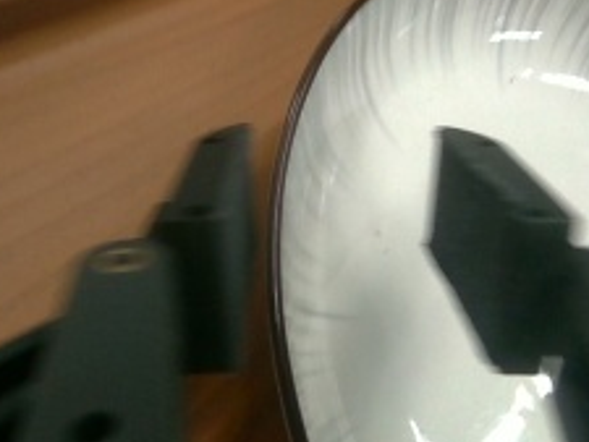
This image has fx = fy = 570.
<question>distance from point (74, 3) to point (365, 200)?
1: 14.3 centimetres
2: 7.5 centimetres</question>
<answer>2</answer>
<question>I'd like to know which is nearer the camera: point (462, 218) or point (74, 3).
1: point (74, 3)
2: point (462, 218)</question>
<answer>2</answer>
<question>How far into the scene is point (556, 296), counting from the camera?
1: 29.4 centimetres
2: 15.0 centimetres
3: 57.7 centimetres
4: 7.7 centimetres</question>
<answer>4</answer>
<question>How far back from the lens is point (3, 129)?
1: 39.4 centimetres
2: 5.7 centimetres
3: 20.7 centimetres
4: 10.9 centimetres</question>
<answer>4</answer>
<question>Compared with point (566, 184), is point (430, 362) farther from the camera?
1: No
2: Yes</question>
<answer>1</answer>
